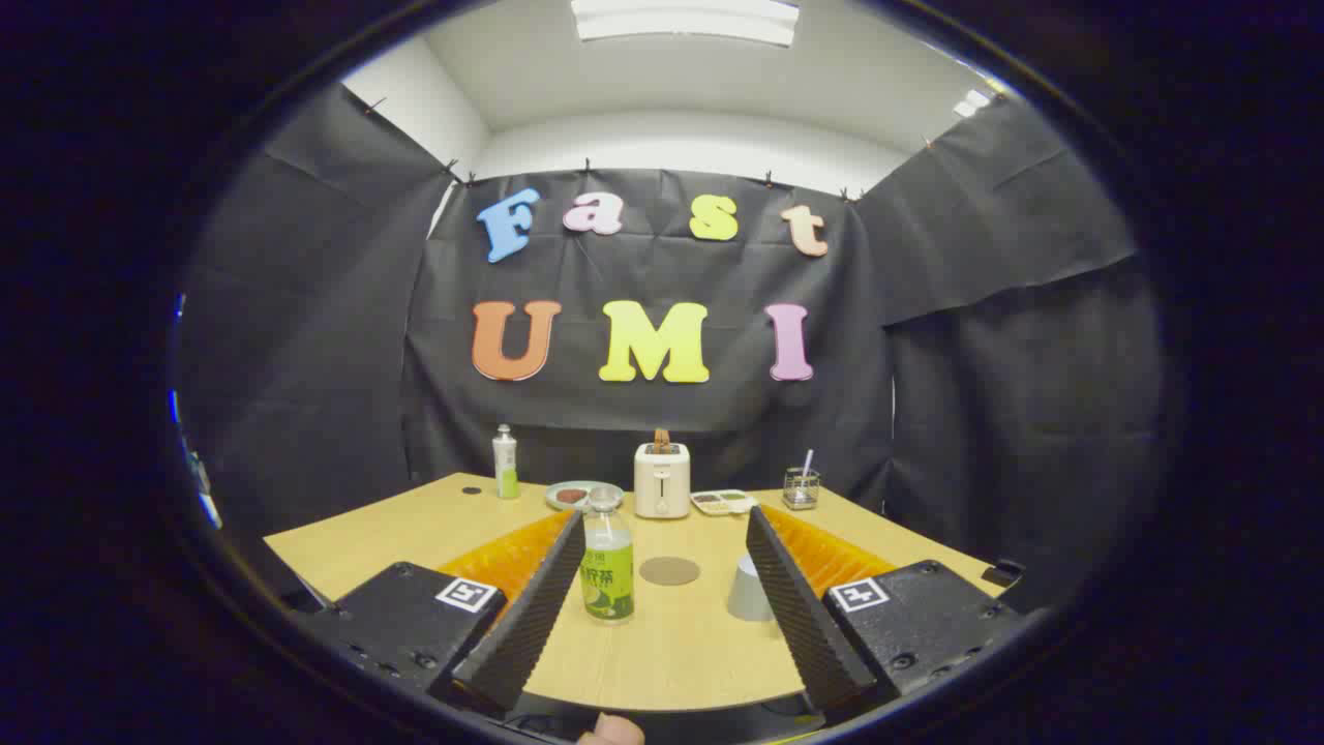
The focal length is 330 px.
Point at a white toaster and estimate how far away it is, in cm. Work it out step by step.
Pixel: (659, 462)
Opposite edges: (634, 480), (689, 480)
Size in pixels = 689 - 634 = 55 px
True size ≈ 12.0 cm
Depth = focal length · true size / size in pixels = 330 · 12.0 / 55 = 72.0 cm
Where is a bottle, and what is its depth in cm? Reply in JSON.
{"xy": [608, 546], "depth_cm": 27.8}
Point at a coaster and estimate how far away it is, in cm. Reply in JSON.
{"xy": [668, 570], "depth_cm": 43.3}
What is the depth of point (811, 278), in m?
1.12
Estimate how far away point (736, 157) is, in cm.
122.3
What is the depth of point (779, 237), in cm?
115.6
